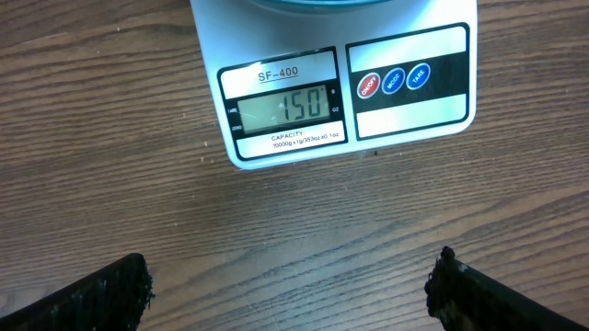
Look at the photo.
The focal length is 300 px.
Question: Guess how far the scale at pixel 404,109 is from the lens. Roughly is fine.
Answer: About 177 mm.

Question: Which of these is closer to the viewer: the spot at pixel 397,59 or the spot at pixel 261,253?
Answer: The spot at pixel 397,59.

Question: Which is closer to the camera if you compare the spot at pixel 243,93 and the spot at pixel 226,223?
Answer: The spot at pixel 243,93.

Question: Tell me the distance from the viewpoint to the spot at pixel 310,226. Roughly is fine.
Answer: About 210 mm.

